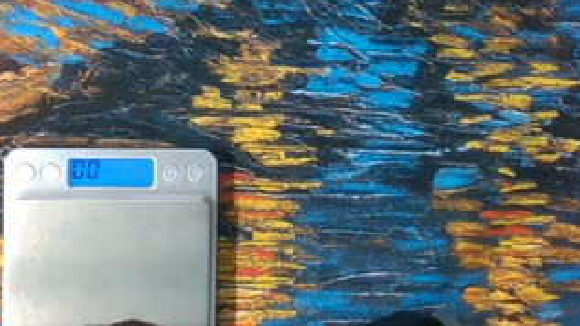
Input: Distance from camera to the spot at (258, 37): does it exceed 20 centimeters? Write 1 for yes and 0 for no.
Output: 1
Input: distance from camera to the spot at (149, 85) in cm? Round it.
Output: Around 42 centimeters
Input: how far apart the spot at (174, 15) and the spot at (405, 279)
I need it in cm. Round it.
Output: Around 18 centimeters
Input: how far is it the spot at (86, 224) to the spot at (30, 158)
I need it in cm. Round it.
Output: Around 4 centimeters
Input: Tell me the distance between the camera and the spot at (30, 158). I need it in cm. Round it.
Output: Around 41 centimeters
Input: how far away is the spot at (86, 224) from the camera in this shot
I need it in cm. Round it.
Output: Around 41 centimeters
